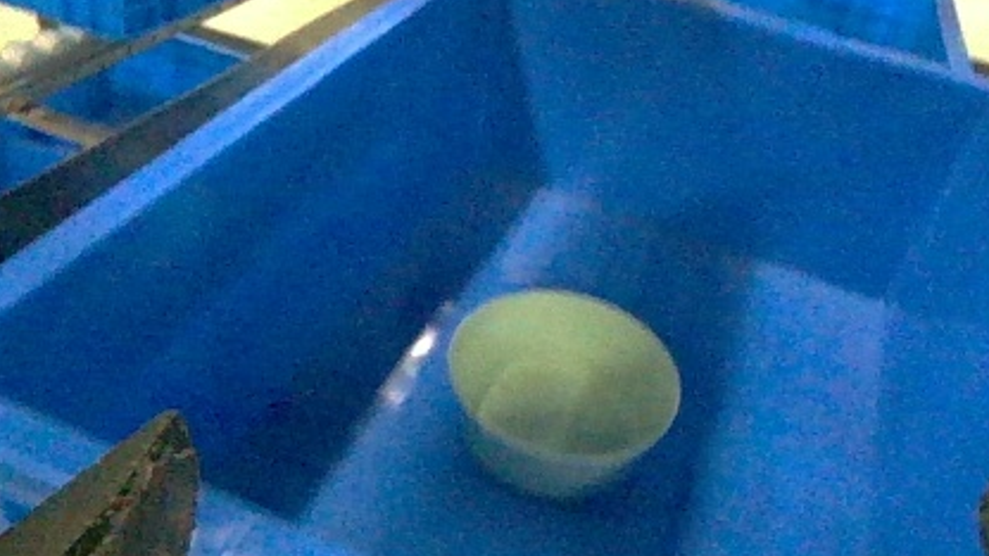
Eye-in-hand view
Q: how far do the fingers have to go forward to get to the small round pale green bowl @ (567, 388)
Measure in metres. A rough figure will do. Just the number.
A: 0.35
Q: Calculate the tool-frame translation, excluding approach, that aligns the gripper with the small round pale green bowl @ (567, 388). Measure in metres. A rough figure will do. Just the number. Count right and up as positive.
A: 0.02, -0.27
